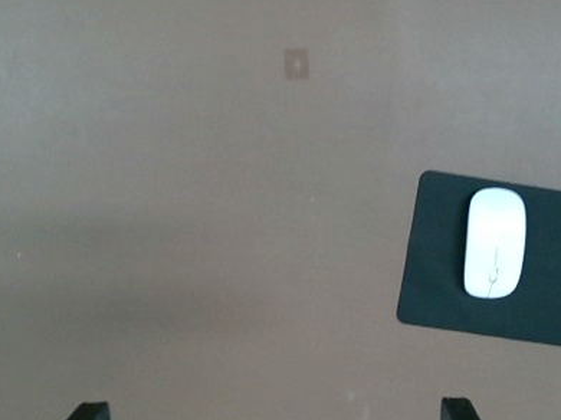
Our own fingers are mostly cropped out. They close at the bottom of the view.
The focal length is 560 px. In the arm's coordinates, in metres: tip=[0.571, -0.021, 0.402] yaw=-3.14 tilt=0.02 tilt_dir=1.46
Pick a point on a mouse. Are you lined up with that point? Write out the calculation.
Mouse: at (496, 227)
Where the gripper would land: (305, 215)
Error right in the picture ≈ 0.192 m
Error up in the picture ≈ -0.014 m
Picture right, in the arm's axes = (cos(yaw), sin(yaw)) = (cos(-3.14), sin(-3.14)) = (-1.000, -0.002)
Picture up, in the arm's axes = (-sin(yaw), cos(yaw)) = (0.002, -1.000)
Move = error right · picture right + error up · picture up = 0.192 · (-1.000, -0.002) + (-0.014) · (0.002, -1.000) = (-0.192, 0.014) m
Goal = tip + move = (0.571, -0.021) + (-0.192, 0.014) = (0.379, -0.007) m
Length of the move = √((-0.192)² + 0.014²) = 0.193 m
Lined up (within 0.02 m)? 0.193 ≥ 0.02, so no
